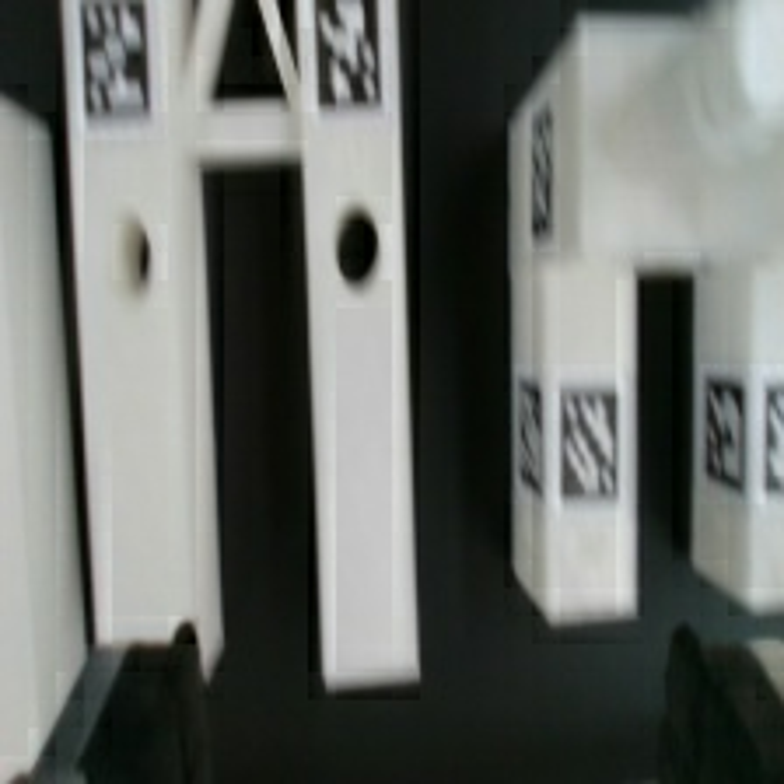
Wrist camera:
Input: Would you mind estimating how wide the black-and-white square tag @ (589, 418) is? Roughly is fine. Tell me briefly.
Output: To fit around the black-and-white square tag @ (589, 418), the fingers should spread 2 centimetres.
